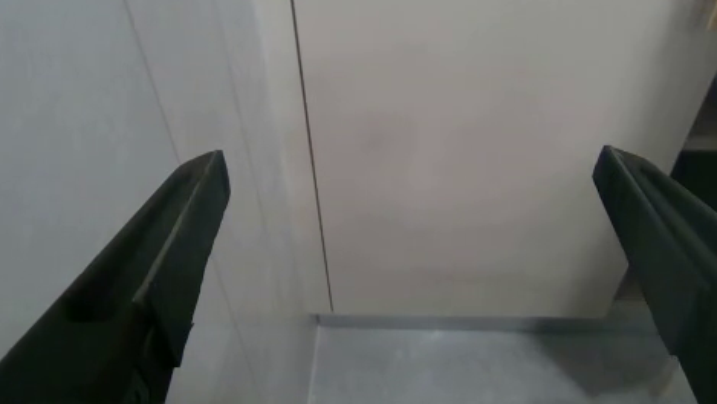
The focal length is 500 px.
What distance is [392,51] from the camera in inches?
18.53

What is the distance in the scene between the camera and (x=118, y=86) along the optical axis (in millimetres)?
225

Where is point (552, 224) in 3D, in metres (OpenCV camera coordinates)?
(0.239, 0.027, 0.600)

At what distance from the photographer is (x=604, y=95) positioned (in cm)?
48.2

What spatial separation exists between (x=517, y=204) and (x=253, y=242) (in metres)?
0.32

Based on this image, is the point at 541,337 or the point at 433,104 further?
the point at 541,337

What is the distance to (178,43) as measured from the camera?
11.22 inches

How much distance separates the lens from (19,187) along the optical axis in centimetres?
17.1

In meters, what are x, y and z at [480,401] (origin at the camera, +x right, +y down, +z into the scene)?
(0.177, 0.287, 0.712)

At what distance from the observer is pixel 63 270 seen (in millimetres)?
194

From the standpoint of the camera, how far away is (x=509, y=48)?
1.499ft

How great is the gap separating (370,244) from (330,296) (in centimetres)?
12.5

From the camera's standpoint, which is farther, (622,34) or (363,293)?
(363,293)

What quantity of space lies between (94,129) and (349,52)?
0.31 meters

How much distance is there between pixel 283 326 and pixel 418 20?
357mm

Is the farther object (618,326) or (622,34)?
(618,326)

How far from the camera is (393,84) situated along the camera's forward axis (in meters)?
0.49

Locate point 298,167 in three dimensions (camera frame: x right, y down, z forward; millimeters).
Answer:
(-67, -40, 571)

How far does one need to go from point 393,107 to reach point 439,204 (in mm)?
144

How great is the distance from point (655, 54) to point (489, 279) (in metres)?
0.34

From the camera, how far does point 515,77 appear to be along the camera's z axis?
476 millimetres
